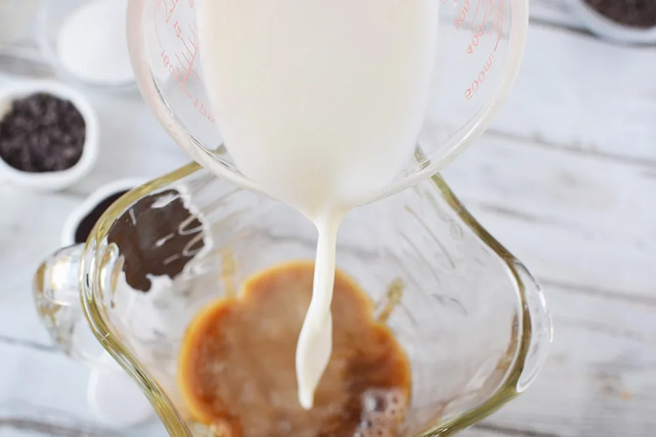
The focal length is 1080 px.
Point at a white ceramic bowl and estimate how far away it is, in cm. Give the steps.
Pixel: (92, 204)
Endpoints: (61, 233), (138, 177)
Span in pixels = sqrt((138 - 61)^2 + (233 - 177)^2) = 95 px
True span ≈ 6.0 cm
Depth = focal length * true span / span in pixels = 1080 * 6.0 / 95 = 68.2 cm
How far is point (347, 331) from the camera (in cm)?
66.1
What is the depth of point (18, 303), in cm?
68.5
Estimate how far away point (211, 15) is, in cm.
49.4
